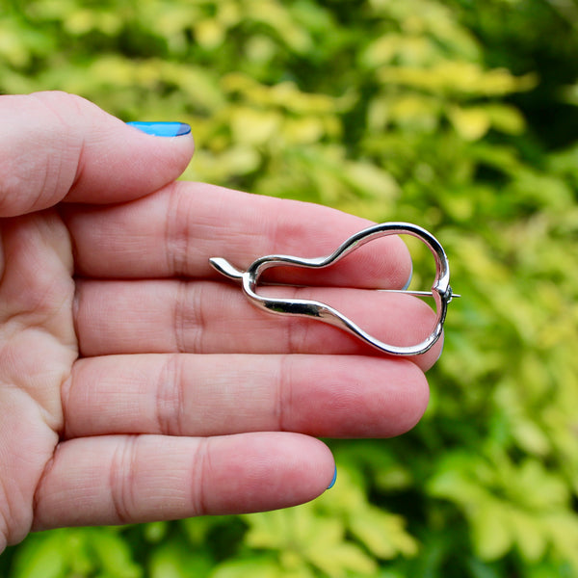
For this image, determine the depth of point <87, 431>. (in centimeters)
Estimated at 18.1 cm.

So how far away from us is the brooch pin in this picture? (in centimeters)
Close to 17.8 cm.

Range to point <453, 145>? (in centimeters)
Around 22.3 cm.

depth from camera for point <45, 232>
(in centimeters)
I'd say 18.2 cm.

